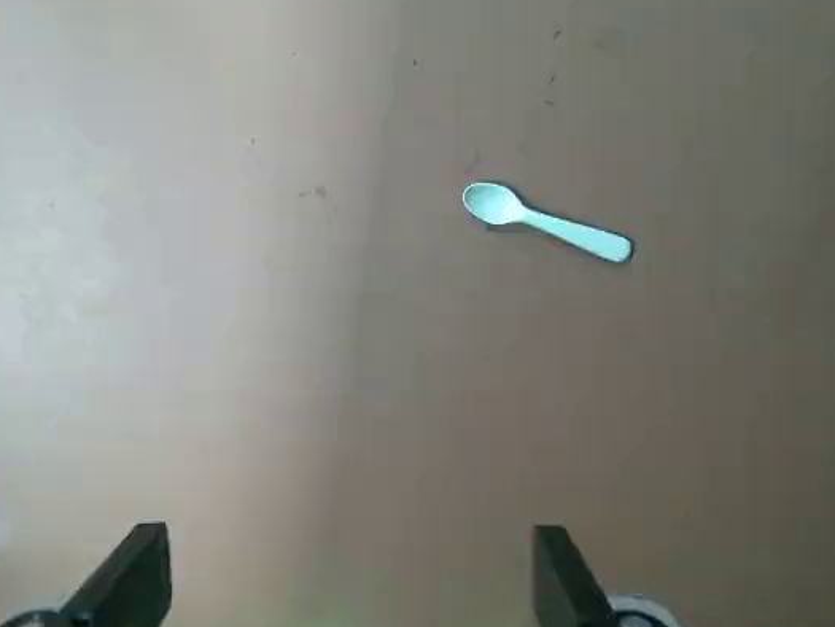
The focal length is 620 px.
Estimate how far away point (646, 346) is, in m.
0.566
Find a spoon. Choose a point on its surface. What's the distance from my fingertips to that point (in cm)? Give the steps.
Where the fingertips would meet: pixel (356, 532), depth ~ 15.6 cm
Spoon: pixel (547, 225), depth ~ 54.3 cm
Ahead = object depth - fingertip depth = 54.3 - 15.6 = 38.7 cm
Right of the fingertips ~ 14.8 cm
Down from the fingertips ~ -13.5 cm
Distance = sqrt(ahead**2 + right**2 + down**2) = sqrt(38.7**2 + 14.8**2 + (-13.5)**2) = 43.6 cm
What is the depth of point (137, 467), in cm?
61.2
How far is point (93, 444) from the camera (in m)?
0.609
